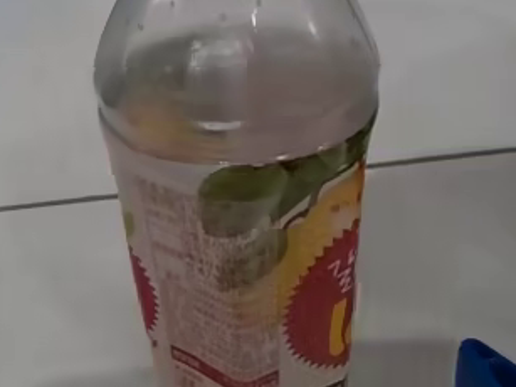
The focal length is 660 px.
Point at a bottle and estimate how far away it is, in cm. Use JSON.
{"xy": [242, 143], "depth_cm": 13.7}
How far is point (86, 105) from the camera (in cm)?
44.3
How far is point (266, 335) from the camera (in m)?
0.172
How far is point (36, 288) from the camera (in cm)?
31.2
